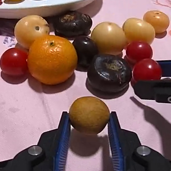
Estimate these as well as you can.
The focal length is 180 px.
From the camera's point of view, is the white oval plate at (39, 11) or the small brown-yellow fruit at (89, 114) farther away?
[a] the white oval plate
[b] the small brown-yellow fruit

[a] the white oval plate

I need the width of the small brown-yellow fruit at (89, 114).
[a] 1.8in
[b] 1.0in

[b] 1.0in

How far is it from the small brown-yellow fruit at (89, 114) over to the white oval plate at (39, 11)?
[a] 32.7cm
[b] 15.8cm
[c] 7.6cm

[b] 15.8cm

